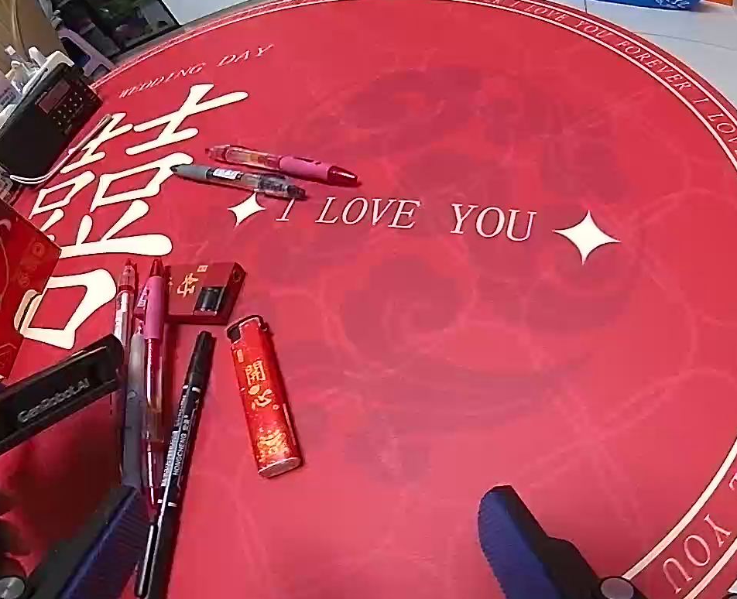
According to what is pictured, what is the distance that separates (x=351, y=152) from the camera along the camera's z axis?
0.922 ft

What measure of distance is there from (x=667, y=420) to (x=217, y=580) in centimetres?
19.3

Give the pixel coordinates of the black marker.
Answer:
(173, 474)

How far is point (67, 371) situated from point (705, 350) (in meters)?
0.262

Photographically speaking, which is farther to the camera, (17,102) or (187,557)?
(17,102)

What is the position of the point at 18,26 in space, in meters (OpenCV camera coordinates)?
(-0.975, -0.862, 0.953)

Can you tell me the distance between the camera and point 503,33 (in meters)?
0.308

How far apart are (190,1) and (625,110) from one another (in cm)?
210.3

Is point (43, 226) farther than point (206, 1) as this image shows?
No

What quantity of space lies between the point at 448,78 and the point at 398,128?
5.8cm

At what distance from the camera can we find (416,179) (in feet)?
0.824

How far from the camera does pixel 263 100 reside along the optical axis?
14.10 inches

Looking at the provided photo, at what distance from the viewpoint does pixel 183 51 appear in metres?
0.519

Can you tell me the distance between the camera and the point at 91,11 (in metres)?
1.829

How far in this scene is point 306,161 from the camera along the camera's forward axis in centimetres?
27.2

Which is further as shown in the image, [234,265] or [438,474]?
[234,265]

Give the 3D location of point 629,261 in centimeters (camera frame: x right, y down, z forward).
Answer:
(11.5, -1.9, 18.7)

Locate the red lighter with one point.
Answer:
(265, 401)

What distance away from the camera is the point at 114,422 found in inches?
8.91
